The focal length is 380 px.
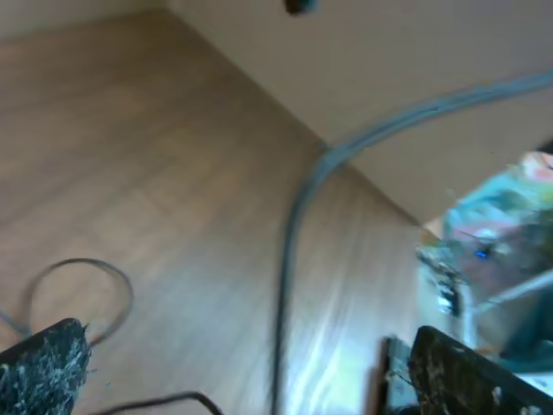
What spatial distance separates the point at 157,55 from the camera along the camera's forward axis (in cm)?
70.3

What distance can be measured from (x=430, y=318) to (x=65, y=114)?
233.6 centimetres

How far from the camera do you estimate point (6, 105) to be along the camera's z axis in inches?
17.87

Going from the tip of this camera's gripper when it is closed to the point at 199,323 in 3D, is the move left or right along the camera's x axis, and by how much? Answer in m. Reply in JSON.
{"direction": "left", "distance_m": 0.085}

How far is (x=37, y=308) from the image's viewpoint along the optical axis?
0.347 metres

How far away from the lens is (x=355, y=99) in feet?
2.676

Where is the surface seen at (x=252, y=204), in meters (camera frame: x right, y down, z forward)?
(-0.040, -0.005, 0.616)

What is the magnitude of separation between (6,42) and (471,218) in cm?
266.0

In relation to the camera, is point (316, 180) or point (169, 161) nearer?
point (169, 161)

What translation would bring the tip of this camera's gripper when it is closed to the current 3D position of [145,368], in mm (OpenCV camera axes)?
(-128, 131, 279)

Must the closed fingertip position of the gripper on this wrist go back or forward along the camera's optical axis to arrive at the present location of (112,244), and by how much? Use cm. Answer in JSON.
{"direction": "forward", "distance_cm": 33.5}

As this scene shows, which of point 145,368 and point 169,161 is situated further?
point 169,161

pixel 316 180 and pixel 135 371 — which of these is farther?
pixel 316 180

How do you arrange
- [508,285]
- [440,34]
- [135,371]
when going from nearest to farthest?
[135,371] → [440,34] → [508,285]

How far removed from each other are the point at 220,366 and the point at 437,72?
65.6 centimetres

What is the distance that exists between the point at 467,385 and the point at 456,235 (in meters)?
2.847

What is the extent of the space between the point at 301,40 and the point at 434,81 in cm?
27.9

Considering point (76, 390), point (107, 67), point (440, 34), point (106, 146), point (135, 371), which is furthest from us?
point (440, 34)

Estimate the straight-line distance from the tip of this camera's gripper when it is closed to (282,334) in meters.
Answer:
0.427

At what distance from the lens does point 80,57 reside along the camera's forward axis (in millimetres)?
582

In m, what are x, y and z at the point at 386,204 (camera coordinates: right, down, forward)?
(0.255, -0.007, 0.890)

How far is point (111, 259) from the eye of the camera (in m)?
0.419

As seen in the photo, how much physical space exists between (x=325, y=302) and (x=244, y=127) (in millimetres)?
366

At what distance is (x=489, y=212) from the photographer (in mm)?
2479

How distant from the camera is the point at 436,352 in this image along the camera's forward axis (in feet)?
0.282

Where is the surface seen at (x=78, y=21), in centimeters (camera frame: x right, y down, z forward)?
(-34.4, -32.4, 62.6)

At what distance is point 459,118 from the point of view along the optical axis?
2.523 feet
